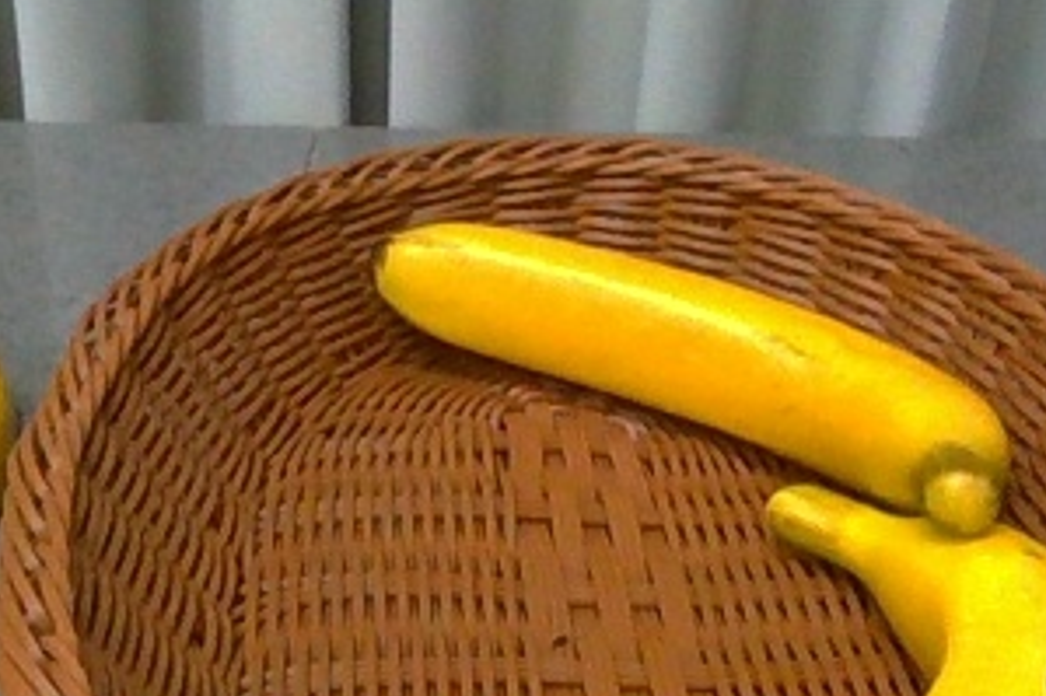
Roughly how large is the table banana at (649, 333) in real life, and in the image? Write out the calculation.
Actual size ≈ 17.9 cm
Endpoints: (397, 238), (1006, 467)
Size in the image = √((1006 - 397)² + (467 - 238)²) = 651 px
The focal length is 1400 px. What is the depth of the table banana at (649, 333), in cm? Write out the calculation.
Distance from the camera = focal length × actual size / size in the image = 1400 × 17.9 / 651 = 38.5 cm
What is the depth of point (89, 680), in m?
0.248
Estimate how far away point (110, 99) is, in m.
0.678
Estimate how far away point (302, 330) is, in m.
0.416
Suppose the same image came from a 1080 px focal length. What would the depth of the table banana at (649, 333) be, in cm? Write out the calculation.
Distance from the camera = focal length × actual size / size in the image = 1080 × 17.9 / 651 = 29.7 cm
